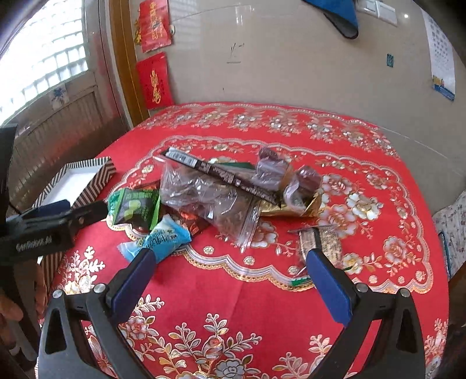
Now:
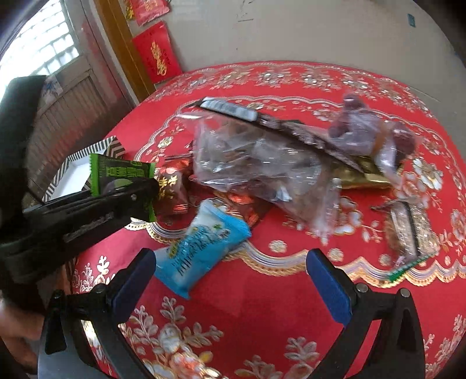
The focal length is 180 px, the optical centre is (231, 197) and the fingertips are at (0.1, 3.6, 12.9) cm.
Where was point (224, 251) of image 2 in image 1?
[172, 248]
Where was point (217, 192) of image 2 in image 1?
[173, 209]
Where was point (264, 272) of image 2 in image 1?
[196, 265]
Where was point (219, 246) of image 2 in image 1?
[169, 244]
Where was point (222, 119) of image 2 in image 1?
[177, 164]
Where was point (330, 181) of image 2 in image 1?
[251, 209]
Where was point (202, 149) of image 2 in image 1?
[165, 181]
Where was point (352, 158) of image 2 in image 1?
[269, 193]
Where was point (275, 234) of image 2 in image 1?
[208, 242]
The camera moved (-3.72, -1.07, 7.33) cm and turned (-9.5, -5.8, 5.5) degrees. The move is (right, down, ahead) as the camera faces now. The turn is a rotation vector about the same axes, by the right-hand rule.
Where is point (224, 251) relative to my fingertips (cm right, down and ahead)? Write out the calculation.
In image 1: (172, 248)
Lens distortion: too large to triangulate
Depth by eye ≈ 13.0 cm
Right of the camera = (x - centre x) * depth / focal length = (224 - 231) * 13.0 / 180 = -0.5 cm
Down from the camera = (y - centre y) * depth / focal length = (251 - 197) * 13.0 / 180 = 3.9 cm
Offset = (right, down, depth) - fingertips = (-0.5, 3.9, 13.0) - (0.1, 3.6, 12.9) = (-0.6, 0.3, 0.1) cm
Would the fingertips close on that exact spot? yes
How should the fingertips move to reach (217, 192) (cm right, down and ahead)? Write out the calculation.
In image 1: (173, 209)
Lens distortion: too large to triangulate
Depth by eye ≈ 17.1 cm
Right of the camera = (x - centre x) * depth / focal length = (217 - 231) * 17.1 / 180 = -1.3 cm
Down from the camera = (y - centre y) * depth / focal length = (192 - 197) * 17.1 / 180 = -0.5 cm
Offset = (right, down, depth) - fingertips = (-1.3, -0.5, 17.1) - (0.1, 3.6, 12.9) = (-1.4, -4.1, 4.2) cm
Would the fingertips close on that exact spot? no
